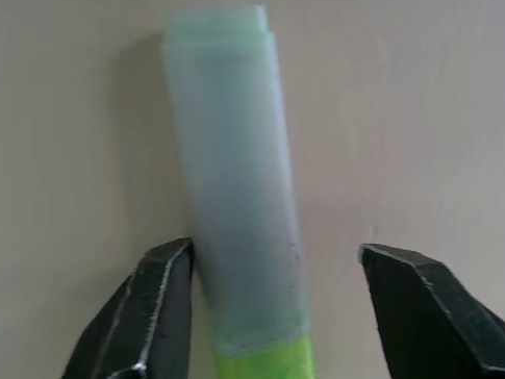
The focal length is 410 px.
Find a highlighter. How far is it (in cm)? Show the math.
Position in the image: (237, 188)
Edges: (193, 239), (298, 226)
Apparent span = √((298 − 193)² + (239 − 226)²) = 106 px
Real span ≈ 2.5 cm
Depth = focal length × real span / apparent span = 410 × 2.5 / 106 = 9.7 cm
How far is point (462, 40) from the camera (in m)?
0.11
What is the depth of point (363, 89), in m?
0.11
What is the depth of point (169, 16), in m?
0.09
